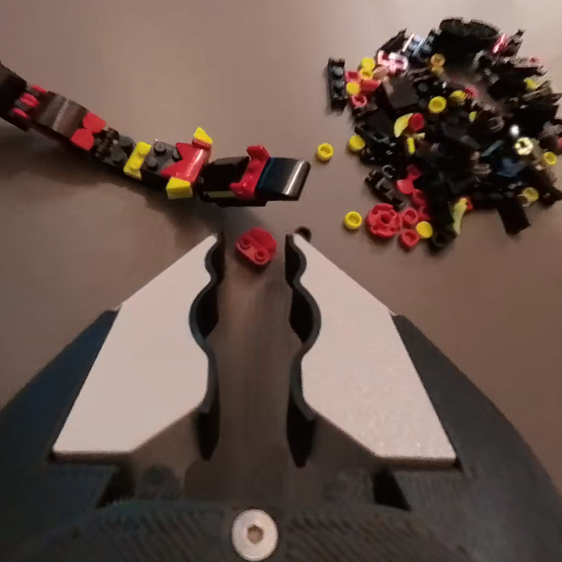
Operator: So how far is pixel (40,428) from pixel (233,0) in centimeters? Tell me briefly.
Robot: About 22.7 cm, straight-line.
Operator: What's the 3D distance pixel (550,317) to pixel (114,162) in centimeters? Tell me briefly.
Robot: Looks like 20.4 cm.
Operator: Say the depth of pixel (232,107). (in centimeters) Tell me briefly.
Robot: Roughly 18.3 cm.
